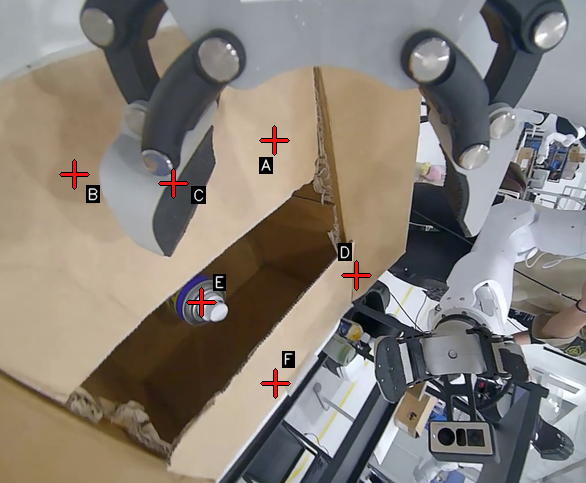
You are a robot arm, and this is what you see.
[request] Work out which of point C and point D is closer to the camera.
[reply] Point C.
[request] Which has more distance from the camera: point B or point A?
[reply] Point A.
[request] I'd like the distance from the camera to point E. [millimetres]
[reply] 230 millimetres.
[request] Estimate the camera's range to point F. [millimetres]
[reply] 259 millimetres.
